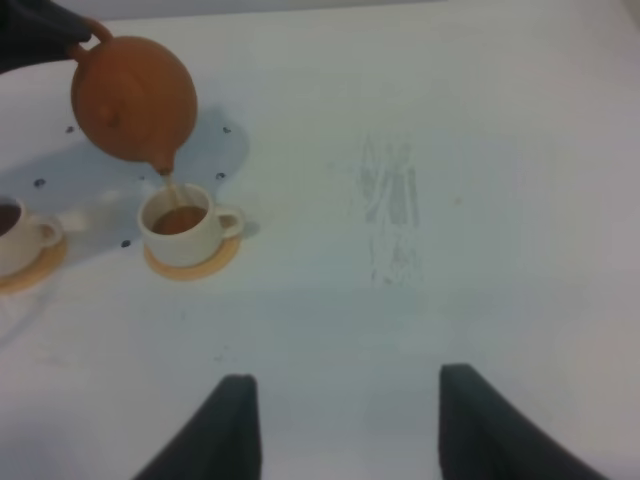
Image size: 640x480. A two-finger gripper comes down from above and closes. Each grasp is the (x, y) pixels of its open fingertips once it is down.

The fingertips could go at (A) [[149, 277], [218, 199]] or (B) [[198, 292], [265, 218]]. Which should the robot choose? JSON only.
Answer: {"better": "A", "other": "slips"}

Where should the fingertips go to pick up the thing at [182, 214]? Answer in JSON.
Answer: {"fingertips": [[154, 276], [217, 202]]}

